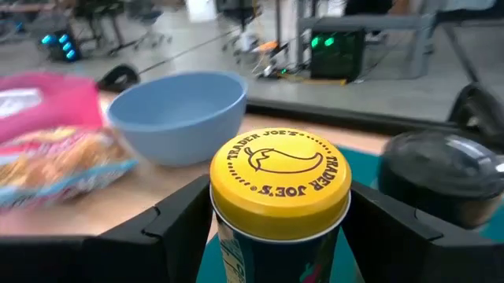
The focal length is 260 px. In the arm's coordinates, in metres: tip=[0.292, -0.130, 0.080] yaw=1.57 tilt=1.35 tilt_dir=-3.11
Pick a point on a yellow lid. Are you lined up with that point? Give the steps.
Yellow lid: at (280, 174)
Spot straight below the gripper: (277, 186)
Offset right in the picture: about 0.001 m
Offset up in the picture: about -0.021 m (measured in the arm's xy plane; from this camera angle, the point appears above the landing spot)
Picture right, in the arm's axes = (cos(yaw), sin(yaw)) = (cos(1.57), sin(1.57)) = (0.001, 1.000)
Picture up, in the arm's axes = (-sin(yaw), cos(yaw)) = (-1.000, 0.001)
Move = offset right * picture right + offset up * picture up = 0.001 * (0.001, 1.000) + (-0.021) * (-1.000, 0.001) = (0.021, 0.001) m
New position = tip + move = (0.292, -0.130) + (0.021, 0.001) = (0.313, -0.129) m
Distance to move = sqrt(0.021^2 + 0.001^2) = 0.021 m
Lined up (within 0.02 m)? 0.021 >= 0.02, so no
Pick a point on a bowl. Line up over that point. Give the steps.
Bowl: at (176, 115)
Spot straight below the gripper: (277, 186)
Offset right in the picture: about -0.123 m
Offset up in the picture: about 0.227 m
Picture right, in the arm's axes = (cos(yaw), sin(yaw)) = (cos(1.57), sin(1.57)) = (0.001, 1.000)
Picture up, in the arm's axes = (-sin(yaw), cos(yaw)) = (-1.000, 0.001)
Move = offset right * picture right + offset up * picture up = -0.123 * (0.001, 1.000) + 0.227 * (-1.000, 0.001) = (-0.227, -0.123) m
New position = tip + move = (0.292, -0.130) + (-0.227, -0.123) = (0.065, -0.253) m
Distance to move = sqrt((-0.227)^2 + (-0.123)^2) = 0.258 m
Already lined up (within 0.02 m)? 0.258 >= 0.02, so no
